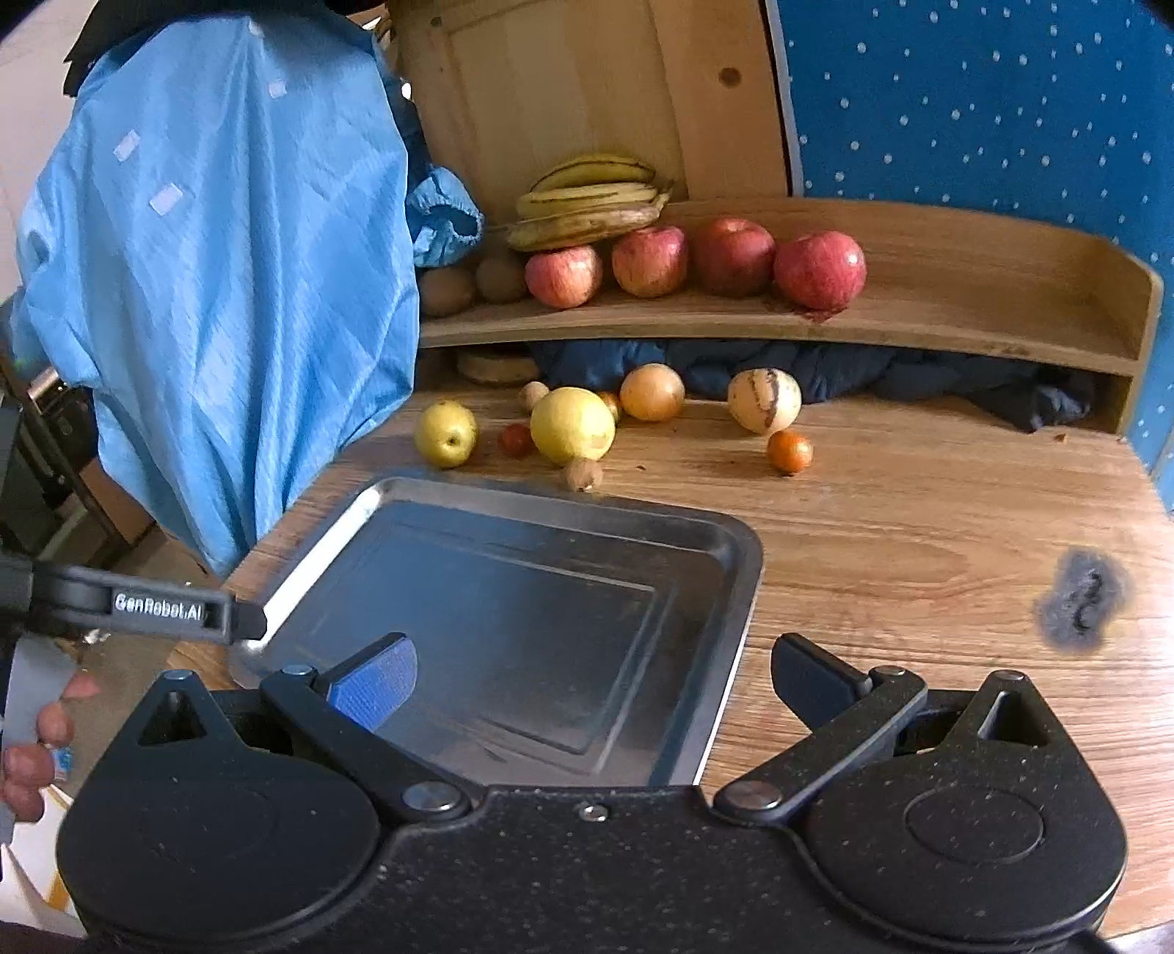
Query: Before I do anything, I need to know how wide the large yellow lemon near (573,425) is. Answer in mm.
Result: Measured across, the large yellow lemon near (573,425) comes to 61 millimetres.
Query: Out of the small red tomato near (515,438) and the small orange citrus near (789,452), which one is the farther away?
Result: Between the small red tomato near (515,438) and the small orange citrus near (789,452), the object deeper in the scene is the small red tomato.
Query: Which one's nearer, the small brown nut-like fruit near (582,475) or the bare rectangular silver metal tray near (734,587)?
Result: Between the small brown nut-like fruit near (582,475) and the bare rectangular silver metal tray near (734,587), the lens is nearest to the bare rectangular silver metal tray.
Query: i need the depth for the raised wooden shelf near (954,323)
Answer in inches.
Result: The raised wooden shelf near (954,323) sits 12.8 inches from the camera.
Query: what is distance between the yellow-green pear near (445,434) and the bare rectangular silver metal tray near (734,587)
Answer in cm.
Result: Taking depth into account, the yellow-green pear near (445,434) and the bare rectangular silver metal tray near (734,587) are 23.7 centimetres apart.
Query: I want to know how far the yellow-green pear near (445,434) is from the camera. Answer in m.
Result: Looking through the camera, the yellow-green pear near (445,434) is about 0.394 metres away.
